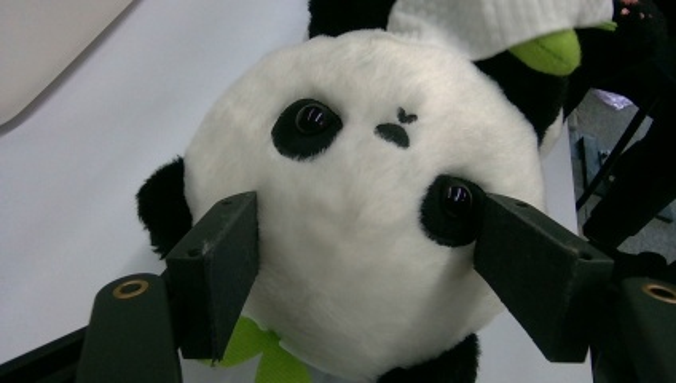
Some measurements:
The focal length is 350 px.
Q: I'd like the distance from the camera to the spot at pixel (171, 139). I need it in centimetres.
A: About 21.5 cm
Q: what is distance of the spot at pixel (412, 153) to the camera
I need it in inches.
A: About 4.0 in
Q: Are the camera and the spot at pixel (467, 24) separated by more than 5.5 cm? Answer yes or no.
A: Yes
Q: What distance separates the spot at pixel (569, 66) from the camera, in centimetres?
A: About 10.1 cm
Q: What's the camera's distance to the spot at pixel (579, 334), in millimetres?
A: About 66 mm
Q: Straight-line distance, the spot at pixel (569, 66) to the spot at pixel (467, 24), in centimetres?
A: About 3.2 cm
